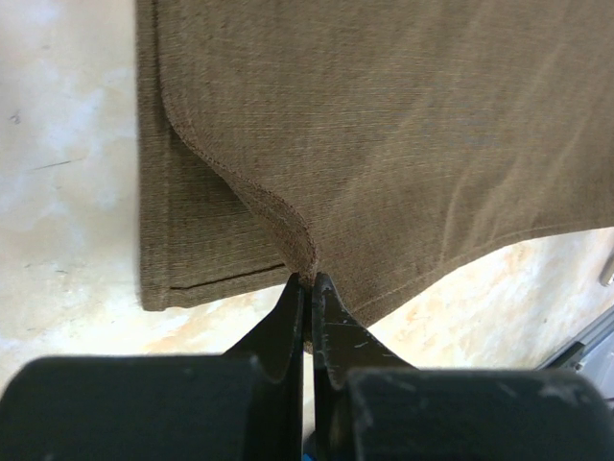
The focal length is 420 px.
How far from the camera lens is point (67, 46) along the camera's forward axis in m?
0.118

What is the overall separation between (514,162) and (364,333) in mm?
234

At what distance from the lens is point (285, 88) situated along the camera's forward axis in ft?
0.529

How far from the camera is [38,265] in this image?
136 millimetres

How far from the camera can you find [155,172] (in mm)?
145

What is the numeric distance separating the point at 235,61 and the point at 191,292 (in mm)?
91

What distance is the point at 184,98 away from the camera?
0.141m

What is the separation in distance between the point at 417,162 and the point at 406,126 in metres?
0.023

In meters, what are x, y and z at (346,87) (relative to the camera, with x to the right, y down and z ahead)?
(0.017, -0.061, 0.176)

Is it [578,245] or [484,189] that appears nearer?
[484,189]

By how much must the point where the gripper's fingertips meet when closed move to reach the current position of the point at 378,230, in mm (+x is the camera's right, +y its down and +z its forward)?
(36, -20, 65)

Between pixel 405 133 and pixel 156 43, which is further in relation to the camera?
pixel 405 133

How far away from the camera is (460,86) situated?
0.719 feet

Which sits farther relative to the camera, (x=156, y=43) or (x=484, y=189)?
(x=484, y=189)

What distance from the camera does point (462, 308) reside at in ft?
1.076

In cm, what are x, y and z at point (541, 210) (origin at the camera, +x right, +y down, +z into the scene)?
(18.5, -1.5, 32.4)

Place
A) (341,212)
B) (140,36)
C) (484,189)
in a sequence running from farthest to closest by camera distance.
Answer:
(484,189) > (341,212) > (140,36)

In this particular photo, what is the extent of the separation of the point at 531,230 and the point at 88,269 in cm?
30.9

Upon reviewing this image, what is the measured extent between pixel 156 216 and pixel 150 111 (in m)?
0.037

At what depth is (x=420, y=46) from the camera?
19.3cm

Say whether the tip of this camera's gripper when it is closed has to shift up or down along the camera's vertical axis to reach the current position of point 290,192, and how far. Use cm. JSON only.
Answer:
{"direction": "up", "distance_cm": 3.5}

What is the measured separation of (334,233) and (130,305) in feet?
0.307

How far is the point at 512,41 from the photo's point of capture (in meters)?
0.234

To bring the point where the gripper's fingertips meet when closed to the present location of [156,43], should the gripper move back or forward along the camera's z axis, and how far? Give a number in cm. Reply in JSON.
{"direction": "back", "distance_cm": 1.9}

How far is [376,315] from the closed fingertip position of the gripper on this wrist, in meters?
0.095

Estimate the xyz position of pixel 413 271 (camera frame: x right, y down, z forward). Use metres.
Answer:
(0.061, 0.024, 0.240)

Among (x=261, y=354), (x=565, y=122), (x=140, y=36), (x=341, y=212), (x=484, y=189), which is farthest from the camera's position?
(x=565, y=122)
